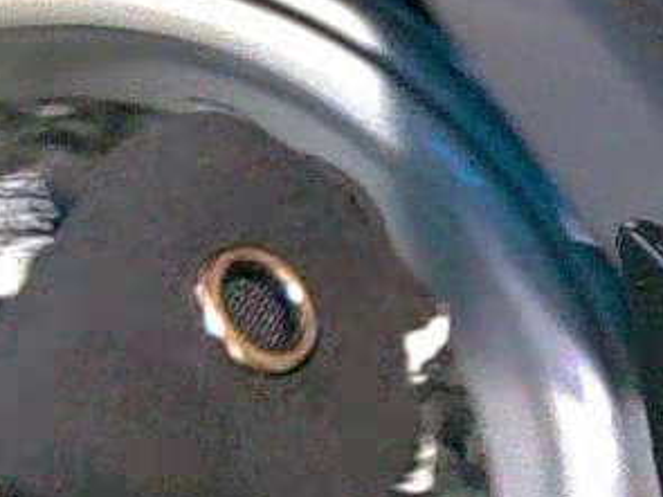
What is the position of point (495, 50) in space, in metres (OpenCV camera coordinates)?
(0.070, -0.085, 0.379)

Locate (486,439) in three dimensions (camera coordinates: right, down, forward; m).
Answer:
(0.077, 0.093, 0.461)

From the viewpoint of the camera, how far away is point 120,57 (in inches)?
16.44

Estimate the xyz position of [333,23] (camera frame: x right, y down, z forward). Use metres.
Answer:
(0.001, -0.111, 0.434)

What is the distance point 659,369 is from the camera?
0.099 meters

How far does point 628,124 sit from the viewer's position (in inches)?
12.90

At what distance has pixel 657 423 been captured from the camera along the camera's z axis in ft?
0.335

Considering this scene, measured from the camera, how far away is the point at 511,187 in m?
0.437

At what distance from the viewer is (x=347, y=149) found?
0.463m

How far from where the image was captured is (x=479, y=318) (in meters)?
0.455

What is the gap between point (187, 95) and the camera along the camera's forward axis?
45.2cm

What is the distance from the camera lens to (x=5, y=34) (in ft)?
1.263
